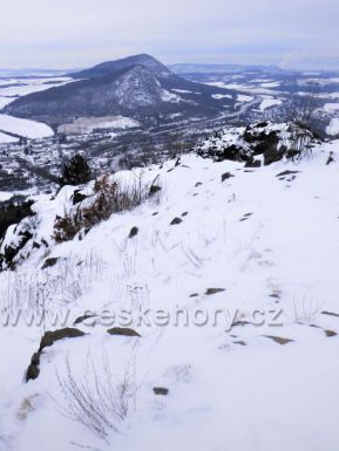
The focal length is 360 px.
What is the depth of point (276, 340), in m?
3.373
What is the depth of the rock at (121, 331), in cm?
399.6
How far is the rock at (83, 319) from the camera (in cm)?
477.0
